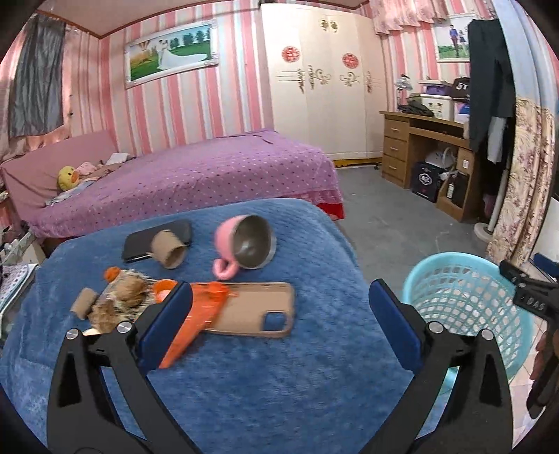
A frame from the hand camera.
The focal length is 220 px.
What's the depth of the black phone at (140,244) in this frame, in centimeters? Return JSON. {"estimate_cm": 35.9}
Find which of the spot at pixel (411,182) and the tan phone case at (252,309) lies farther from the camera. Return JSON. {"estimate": "spot at pixel (411,182)"}
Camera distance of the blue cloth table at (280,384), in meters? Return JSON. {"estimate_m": 0.159}
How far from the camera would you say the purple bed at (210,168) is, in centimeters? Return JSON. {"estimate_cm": 99.3}
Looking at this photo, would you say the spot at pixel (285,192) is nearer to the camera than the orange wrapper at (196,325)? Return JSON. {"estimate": false}
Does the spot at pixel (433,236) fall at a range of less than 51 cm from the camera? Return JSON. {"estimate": false}
